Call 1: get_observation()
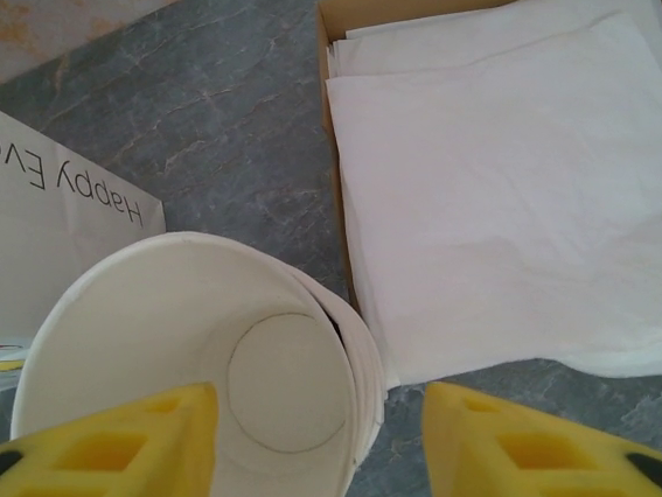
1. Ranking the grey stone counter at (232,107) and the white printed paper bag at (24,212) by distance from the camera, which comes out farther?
The grey stone counter sits farther back.
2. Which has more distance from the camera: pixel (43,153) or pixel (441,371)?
Farther: pixel (43,153)
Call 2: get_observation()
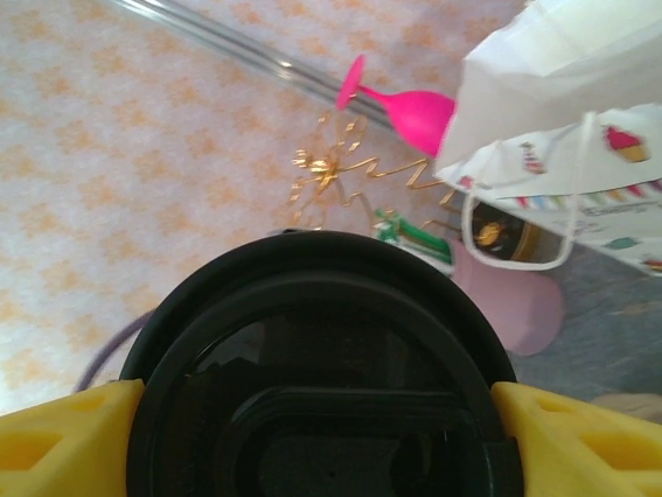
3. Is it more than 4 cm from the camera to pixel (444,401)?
Yes.
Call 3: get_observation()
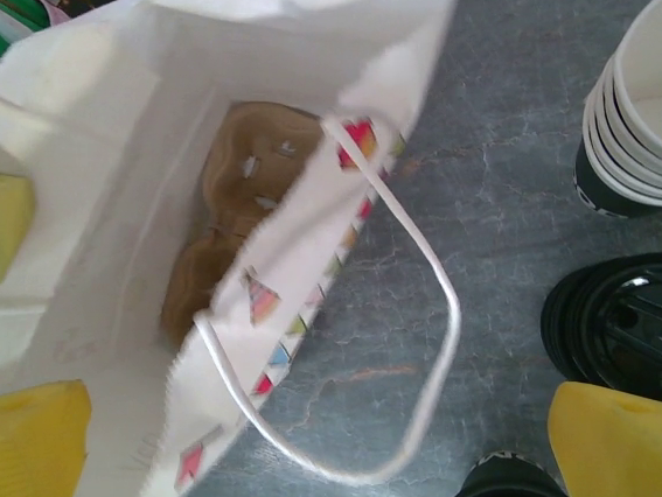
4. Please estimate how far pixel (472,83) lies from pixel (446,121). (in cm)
Somewhere around 3.9 cm.
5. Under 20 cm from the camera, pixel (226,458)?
No.
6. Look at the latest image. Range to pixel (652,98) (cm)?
Maybe 27.2 cm.
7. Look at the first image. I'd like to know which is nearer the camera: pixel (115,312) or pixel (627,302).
Going with pixel (115,312).
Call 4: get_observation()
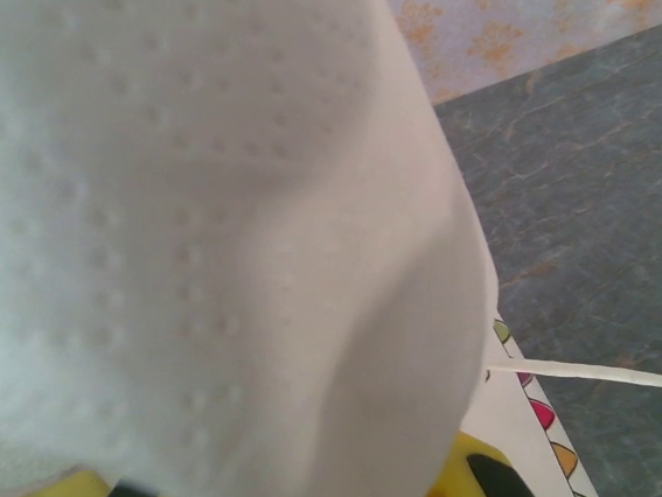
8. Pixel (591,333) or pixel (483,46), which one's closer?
I'd say pixel (591,333).
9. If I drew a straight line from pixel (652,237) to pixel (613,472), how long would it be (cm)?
I get 18.1 cm.
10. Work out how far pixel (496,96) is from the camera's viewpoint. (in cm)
52.2 cm or so.
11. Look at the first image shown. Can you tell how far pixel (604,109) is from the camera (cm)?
Approximately 26.8 cm.
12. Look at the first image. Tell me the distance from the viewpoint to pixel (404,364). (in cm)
19.4 cm from the camera.
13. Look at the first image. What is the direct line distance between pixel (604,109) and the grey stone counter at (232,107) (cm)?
Roughly 25.7 cm in a straight line.
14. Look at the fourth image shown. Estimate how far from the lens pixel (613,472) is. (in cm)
Maybe 30.8 cm.
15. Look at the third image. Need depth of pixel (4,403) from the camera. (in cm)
Roughly 8.0 cm from the viewpoint.
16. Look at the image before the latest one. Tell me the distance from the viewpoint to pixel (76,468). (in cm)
Close to 9.0 cm.
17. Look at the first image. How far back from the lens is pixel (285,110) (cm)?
About 34.7 cm.
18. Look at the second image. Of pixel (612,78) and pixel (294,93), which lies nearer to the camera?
Pixel (612,78) is the nearer one.
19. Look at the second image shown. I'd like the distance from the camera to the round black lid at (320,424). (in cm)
Close to 8.4 cm.
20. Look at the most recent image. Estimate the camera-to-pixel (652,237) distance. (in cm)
Maybe 36.8 cm.
